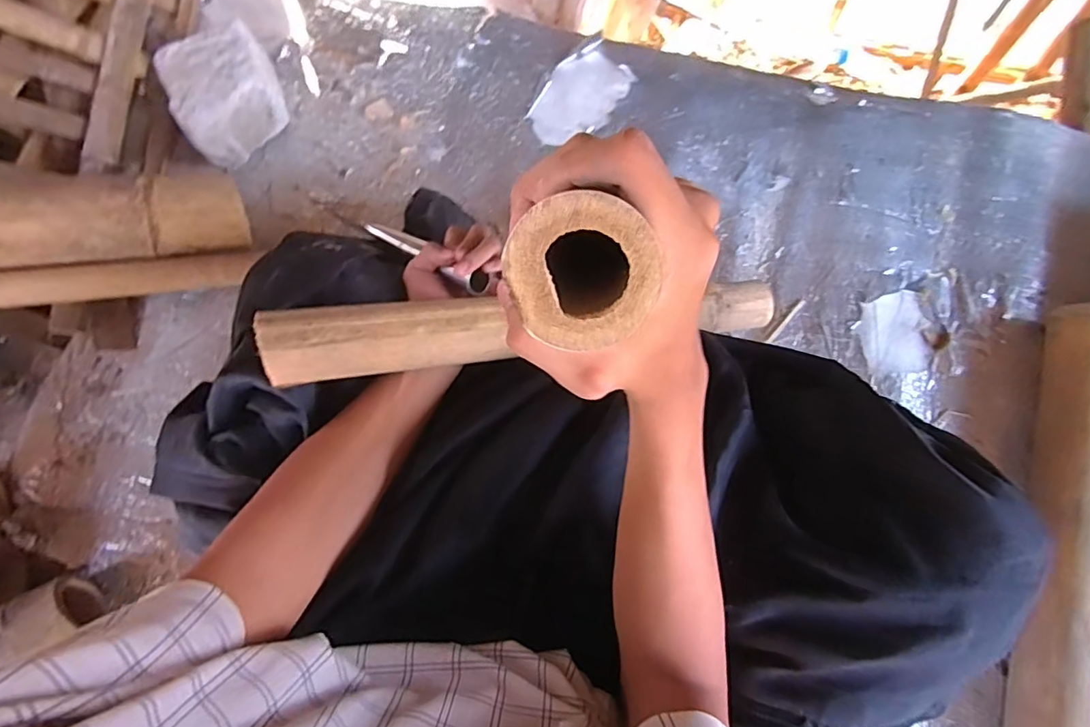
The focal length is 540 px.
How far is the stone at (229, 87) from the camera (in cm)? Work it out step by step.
Opposite edges: (187, 36), (241, 168)
Physical size ≈ 18.2 cm
Size in the image = √((241 − 187)² + (168 − 36)²) = 143 px
Distance = focal length × physical size ÷ size in the image = 540 × 18.2 ÷ 143 = 68.7 cm
